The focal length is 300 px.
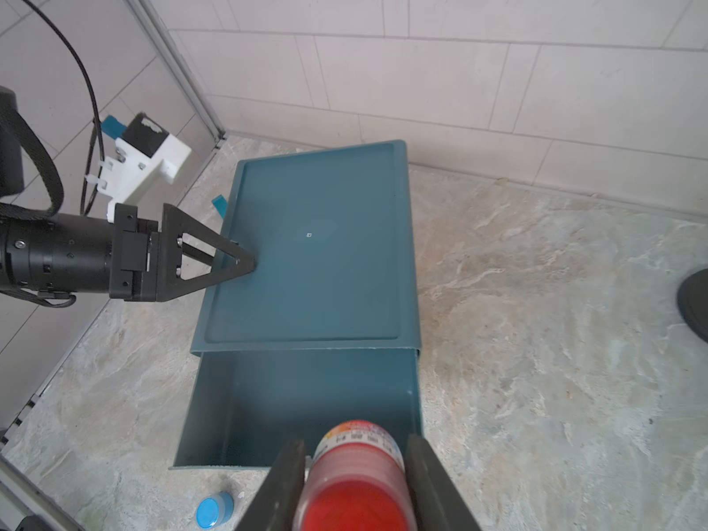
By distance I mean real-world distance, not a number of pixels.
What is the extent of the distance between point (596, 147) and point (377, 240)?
1.332 feet

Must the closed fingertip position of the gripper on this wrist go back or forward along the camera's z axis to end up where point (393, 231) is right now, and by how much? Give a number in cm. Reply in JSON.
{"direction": "forward", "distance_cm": 17.2}

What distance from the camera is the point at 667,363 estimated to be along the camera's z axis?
367 mm

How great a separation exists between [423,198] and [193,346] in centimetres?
43.8

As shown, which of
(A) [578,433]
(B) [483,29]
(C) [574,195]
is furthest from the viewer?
(C) [574,195]

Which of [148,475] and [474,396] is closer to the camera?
[474,396]

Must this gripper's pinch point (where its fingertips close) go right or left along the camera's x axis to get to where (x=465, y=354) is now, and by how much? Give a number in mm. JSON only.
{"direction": "right", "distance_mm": 157}

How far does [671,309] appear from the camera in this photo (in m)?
0.393

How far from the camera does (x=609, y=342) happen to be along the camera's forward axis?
39.0cm

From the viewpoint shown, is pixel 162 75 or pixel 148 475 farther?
pixel 162 75

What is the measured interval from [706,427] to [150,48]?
1052 millimetres

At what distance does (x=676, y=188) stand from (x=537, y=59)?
28.1cm

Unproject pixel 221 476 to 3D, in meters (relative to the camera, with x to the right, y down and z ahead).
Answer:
(-0.183, 0.273, 0.405)

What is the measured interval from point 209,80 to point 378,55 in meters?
0.406

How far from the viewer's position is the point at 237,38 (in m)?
0.556

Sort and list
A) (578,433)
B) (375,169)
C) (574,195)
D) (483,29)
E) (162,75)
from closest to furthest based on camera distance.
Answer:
(375,169)
(578,433)
(483,29)
(574,195)
(162,75)

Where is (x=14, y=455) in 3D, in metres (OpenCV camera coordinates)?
(-0.549, 0.286, 0.477)

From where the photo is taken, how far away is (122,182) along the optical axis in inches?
10.19

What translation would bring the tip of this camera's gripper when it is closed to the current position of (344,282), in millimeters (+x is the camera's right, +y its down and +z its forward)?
(-10, -40, 161)

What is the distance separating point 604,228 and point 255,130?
28.62 inches

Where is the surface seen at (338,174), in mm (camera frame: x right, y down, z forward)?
(-16, -87, 311)

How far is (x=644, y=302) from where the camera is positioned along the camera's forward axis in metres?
0.404

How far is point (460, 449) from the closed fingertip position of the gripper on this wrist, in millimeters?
345

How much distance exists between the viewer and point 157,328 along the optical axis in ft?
1.750

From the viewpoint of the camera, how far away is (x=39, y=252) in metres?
0.214

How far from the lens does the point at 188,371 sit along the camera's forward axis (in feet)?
1.591
